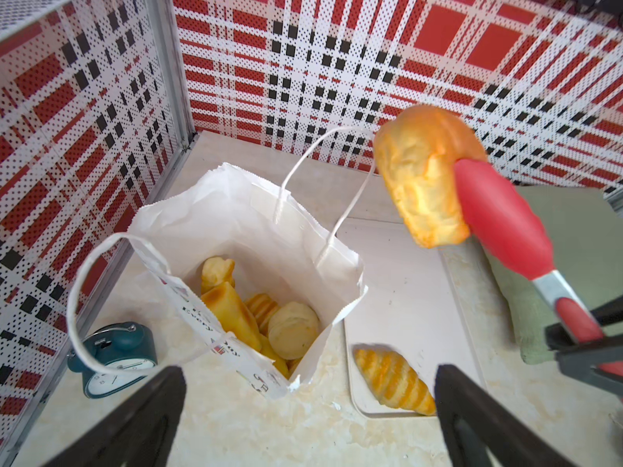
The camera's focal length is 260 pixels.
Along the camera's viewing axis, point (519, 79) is 0.556 m out.
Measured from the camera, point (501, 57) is 0.526 m away.
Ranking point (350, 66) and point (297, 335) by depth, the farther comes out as point (350, 66).
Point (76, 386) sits 0.378 m from the camera.
